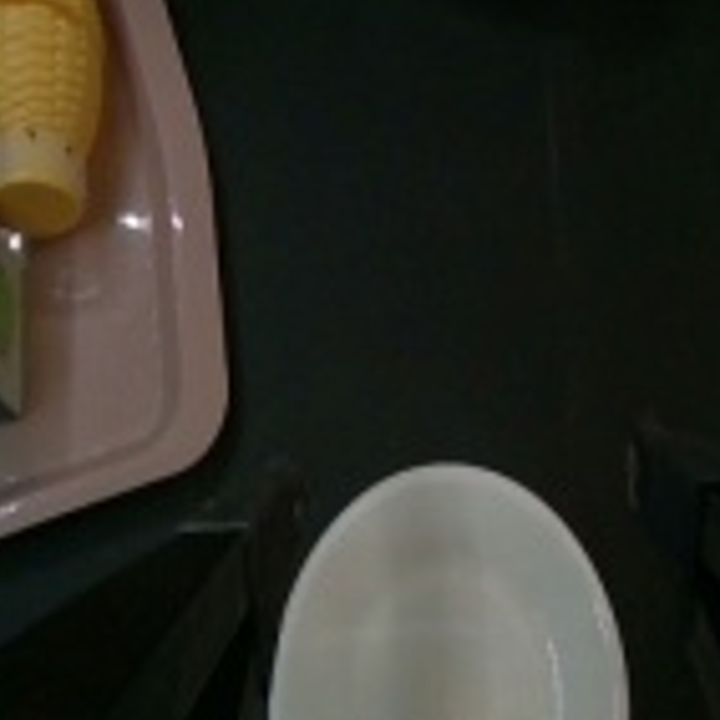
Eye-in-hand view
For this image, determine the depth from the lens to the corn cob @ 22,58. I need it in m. about 0.218 metres
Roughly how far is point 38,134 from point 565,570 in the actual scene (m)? about 0.168 metres
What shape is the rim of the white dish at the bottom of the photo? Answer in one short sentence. Its visible rim is rounded, like an oval.
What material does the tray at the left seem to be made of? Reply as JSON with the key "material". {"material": "plastic"}
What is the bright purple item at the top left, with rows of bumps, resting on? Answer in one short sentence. The bumpy item at the top left is yellow, not purple, and it is on a pinkish tray.
